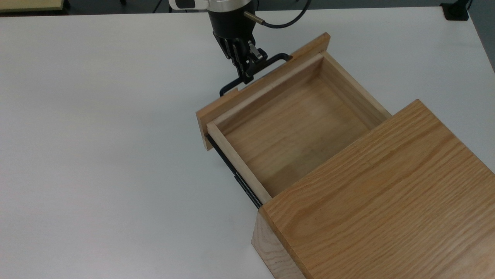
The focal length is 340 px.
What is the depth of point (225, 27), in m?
0.546
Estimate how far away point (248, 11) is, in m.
0.538
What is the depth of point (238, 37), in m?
0.562
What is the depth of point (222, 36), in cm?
56.4
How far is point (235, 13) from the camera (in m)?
0.532
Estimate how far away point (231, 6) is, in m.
0.508
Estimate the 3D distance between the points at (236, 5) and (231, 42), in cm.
10.4
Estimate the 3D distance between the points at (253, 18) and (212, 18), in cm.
6.6
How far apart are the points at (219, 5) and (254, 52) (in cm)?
10.6
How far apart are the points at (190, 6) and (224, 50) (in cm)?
14.2
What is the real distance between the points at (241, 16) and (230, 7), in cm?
3.5
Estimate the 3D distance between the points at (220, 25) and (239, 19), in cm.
3.3
